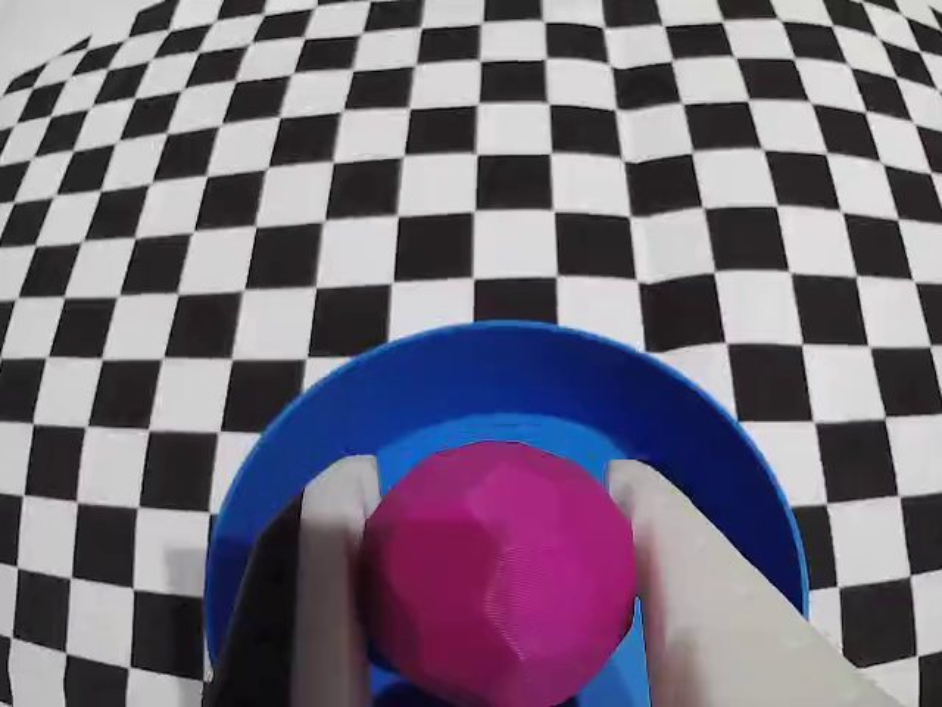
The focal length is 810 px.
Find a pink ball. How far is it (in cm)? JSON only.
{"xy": [498, 551], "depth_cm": 8.1}
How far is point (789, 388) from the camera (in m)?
0.182
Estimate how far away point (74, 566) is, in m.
0.162
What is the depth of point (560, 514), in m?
0.086
